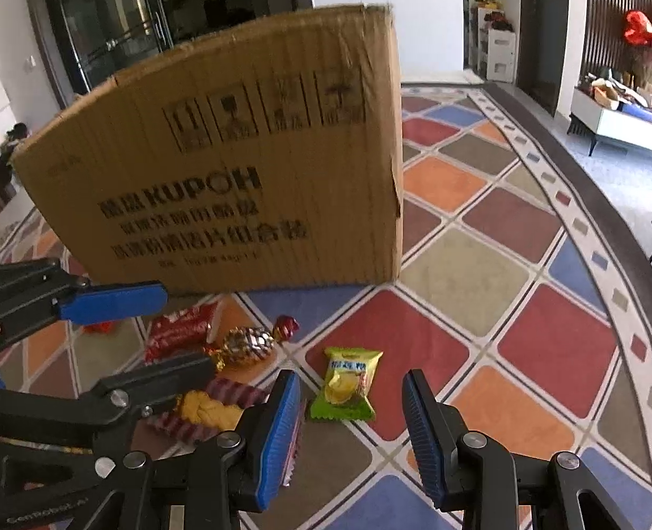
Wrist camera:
(1) Could you figure out which of pixel [276, 33] and the box at pixel [251, 164] is farther away?
Solution: the box at pixel [251, 164]
(2) What's the distance from my viewpoint to pixel [495, 477]?
Solution: 54 millimetres
(3) what depth is the green pack at pixel [346, 383] at
Solution: 143 millimetres
(4) Which is farther out, pixel [206, 278] or pixel [156, 230]?
Solution: pixel [206, 278]
